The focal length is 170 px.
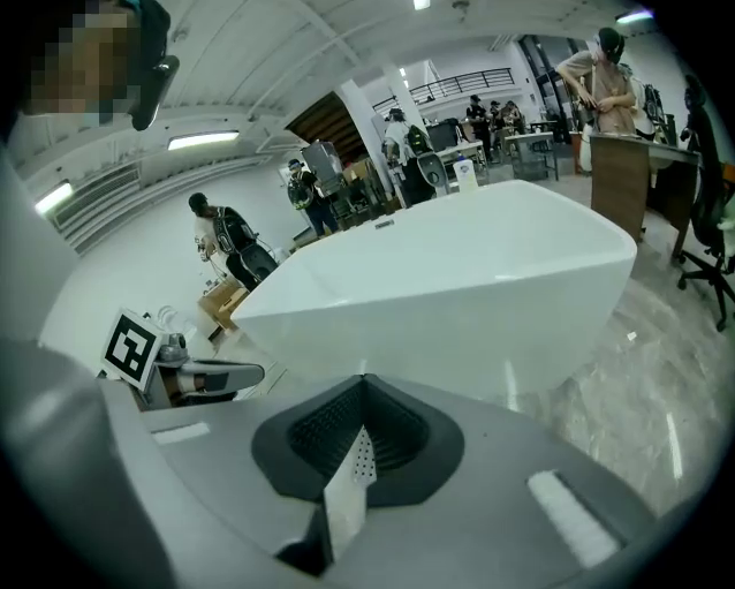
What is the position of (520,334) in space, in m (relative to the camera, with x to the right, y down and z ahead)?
(0.340, 0.091, 0.311)

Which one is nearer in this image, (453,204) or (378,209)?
(453,204)

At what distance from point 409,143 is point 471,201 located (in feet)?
5.738

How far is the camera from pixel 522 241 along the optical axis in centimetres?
64.0

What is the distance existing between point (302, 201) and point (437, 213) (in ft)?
7.414

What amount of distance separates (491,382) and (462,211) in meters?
0.689

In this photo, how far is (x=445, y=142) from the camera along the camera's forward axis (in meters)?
2.186

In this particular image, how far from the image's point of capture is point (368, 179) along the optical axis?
2709 mm

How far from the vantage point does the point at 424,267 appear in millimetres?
916

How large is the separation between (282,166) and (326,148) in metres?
2.027

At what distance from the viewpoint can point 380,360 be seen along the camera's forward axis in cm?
54.2

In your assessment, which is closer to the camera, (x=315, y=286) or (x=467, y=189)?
(x=467, y=189)

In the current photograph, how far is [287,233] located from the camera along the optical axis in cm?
402.7

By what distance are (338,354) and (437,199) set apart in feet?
2.748

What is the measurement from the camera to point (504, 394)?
49.7cm

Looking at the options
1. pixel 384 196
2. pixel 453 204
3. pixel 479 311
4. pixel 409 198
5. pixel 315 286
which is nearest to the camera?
pixel 479 311

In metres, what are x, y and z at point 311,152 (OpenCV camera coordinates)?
(-1.095, -2.789, 2.756)

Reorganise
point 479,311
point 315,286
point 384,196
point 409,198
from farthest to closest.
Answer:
point 384,196 > point 409,198 > point 315,286 > point 479,311

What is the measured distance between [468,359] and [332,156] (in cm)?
397.7

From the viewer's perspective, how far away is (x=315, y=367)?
31.11 inches

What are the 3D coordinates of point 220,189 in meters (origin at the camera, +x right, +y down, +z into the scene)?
(-2.919, -2.076, 2.499)

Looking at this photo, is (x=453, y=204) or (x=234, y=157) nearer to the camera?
(x=453, y=204)

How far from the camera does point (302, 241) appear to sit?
401.3 cm
